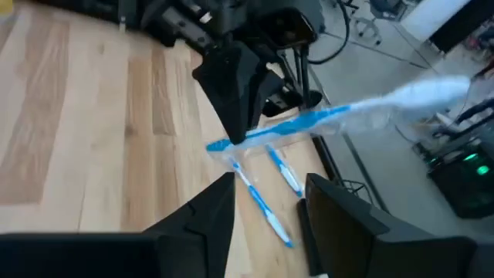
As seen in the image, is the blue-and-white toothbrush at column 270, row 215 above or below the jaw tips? Below.
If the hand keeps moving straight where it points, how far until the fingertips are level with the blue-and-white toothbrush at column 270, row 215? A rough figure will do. 0.25m.
